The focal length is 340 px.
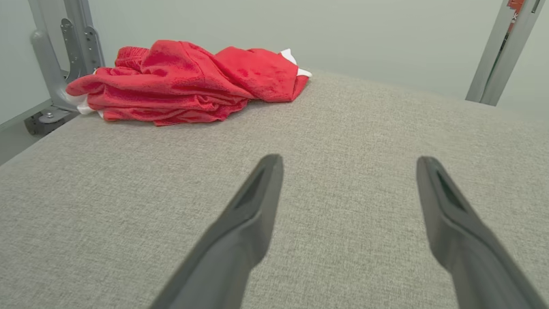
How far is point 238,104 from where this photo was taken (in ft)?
1.182

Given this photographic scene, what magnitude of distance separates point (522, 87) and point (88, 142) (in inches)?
31.68

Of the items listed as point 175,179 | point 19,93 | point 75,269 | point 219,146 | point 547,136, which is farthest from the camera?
point 19,93

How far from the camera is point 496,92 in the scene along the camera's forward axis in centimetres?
68.6

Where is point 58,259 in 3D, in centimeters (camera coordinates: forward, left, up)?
(22.8, 13.0, -6.4)

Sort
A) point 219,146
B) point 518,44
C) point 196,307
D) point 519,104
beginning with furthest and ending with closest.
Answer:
point 519,104
point 518,44
point 219,146
point 196,307

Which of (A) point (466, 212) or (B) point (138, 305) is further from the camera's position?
(B) point (138, 305)

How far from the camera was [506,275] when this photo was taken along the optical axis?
0.193 ft

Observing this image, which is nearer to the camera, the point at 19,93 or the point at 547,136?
the point at 547,136

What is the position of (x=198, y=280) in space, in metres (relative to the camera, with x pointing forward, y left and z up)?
(0.070, 0.015, -0.025)

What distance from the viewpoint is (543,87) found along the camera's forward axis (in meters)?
0.641

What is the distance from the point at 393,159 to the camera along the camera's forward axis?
0.296 metres

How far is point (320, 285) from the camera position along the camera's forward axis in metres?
0.205

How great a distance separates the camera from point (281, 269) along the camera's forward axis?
0.702ft

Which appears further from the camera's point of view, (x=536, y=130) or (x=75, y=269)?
(x=536, y=130)

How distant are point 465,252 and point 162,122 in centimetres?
31.8

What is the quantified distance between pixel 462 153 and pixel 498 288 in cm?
29.2

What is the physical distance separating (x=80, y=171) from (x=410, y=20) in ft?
2.148

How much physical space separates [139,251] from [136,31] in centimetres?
82.8

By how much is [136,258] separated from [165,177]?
7.2 cm

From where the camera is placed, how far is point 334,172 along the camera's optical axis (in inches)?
11.14

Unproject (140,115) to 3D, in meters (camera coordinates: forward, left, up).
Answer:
(0.339, 0.124, 0.037)

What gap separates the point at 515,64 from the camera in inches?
25.23
